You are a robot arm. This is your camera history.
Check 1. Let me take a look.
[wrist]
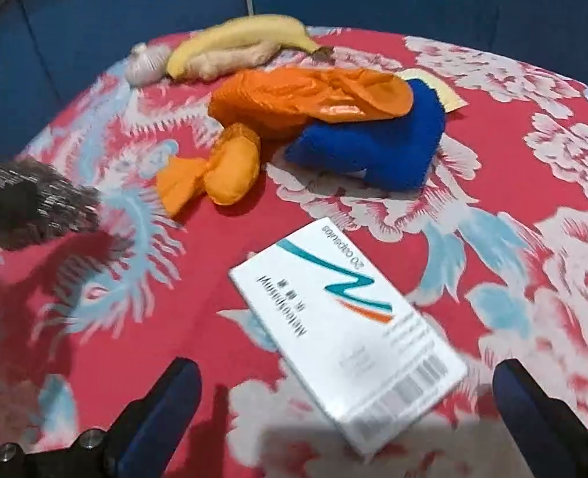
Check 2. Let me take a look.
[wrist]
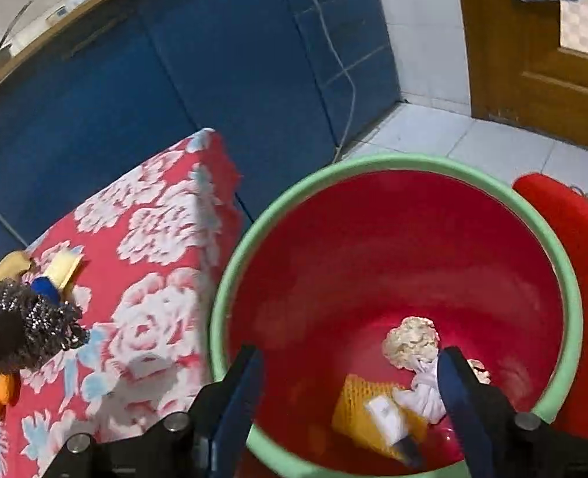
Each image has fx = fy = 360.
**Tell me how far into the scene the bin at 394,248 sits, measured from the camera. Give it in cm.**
about 33.4 centimetres

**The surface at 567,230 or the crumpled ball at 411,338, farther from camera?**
the crumpled ball at 411,338

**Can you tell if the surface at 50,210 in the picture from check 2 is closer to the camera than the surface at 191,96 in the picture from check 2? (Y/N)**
Y

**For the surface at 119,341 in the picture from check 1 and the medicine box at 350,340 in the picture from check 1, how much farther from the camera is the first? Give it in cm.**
about 3.5 centimetres

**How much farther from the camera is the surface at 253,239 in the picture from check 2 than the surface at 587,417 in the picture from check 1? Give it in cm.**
17.8 centimetres

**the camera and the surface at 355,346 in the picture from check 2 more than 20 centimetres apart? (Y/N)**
Y

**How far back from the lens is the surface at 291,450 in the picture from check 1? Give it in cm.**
about 11.8 centimetres

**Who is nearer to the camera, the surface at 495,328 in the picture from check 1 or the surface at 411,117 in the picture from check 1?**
the surface at 495,328 in the picture from check 1

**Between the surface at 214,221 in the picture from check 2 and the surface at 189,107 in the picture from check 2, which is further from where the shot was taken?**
the surface at 189,107 in the picture from check 2

